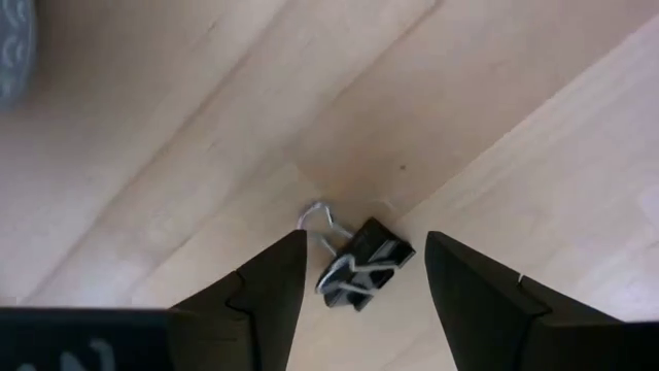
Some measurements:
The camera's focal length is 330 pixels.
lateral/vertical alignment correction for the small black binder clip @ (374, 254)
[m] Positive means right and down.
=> 0.004, 0.006
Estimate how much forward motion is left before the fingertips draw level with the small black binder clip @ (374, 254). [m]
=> 0.005
